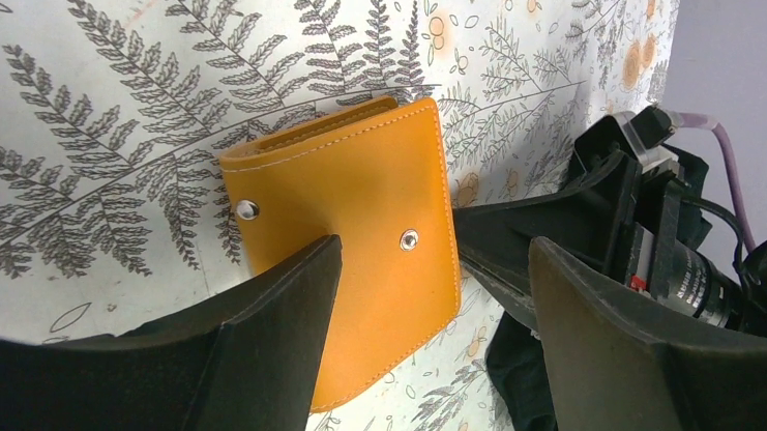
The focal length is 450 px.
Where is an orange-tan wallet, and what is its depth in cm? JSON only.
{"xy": [343, 176], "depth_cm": 14.3}
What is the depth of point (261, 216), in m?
0.131
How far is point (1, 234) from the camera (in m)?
0.098
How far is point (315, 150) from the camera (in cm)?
13.5
